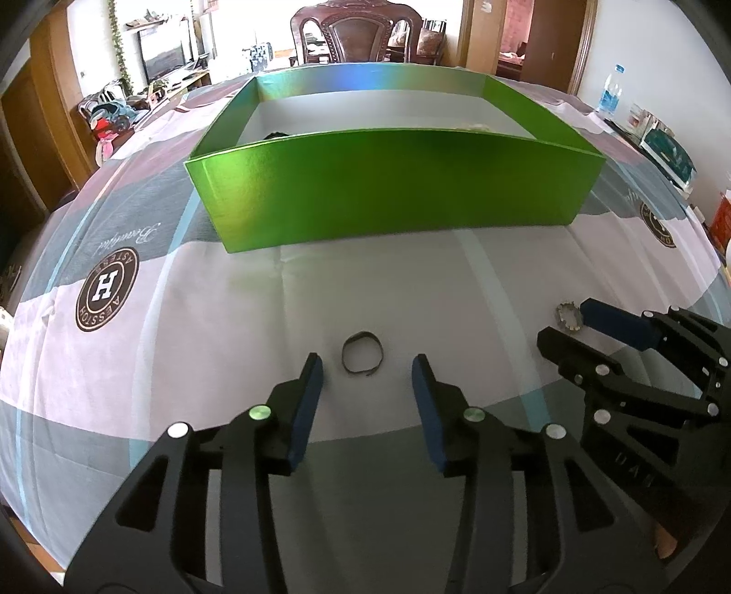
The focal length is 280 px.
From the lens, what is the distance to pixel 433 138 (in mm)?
123

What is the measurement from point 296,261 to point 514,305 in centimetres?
13.4

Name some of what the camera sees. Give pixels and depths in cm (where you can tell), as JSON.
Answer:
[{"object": "patterned tablecloth", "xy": [114, 283]}, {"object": "green box", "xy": [392, 182], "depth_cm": 14.4}, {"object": "water bottle", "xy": [610, 93]}, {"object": "dark band bracelet", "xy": [361, 354]}, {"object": "carved wooden chair", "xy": [360, 32]}]

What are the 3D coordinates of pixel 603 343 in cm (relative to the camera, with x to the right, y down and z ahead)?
(15.6, 3.6, 13.3)

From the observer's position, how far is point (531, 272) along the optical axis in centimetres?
16.4

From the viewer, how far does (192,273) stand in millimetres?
160

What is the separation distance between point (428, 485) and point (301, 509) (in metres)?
0.056

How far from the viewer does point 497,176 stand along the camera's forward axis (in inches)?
5.77

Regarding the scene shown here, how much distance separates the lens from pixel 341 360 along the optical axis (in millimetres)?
132

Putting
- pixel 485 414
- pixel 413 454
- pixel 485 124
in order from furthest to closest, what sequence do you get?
1. pixel 485 124
2. pixel 413 454
3. pixel 485 414

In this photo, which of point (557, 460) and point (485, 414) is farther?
point (485, 414)

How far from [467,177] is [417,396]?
121mm

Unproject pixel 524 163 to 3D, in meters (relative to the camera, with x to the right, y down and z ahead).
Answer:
(0.096, -0.077, 0.139)

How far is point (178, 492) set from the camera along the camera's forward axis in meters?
0.042

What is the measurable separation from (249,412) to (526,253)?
18.9 cm

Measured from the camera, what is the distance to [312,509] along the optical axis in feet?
0.299

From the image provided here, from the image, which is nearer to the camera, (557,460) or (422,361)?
(557,460)

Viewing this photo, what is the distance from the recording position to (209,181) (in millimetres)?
120
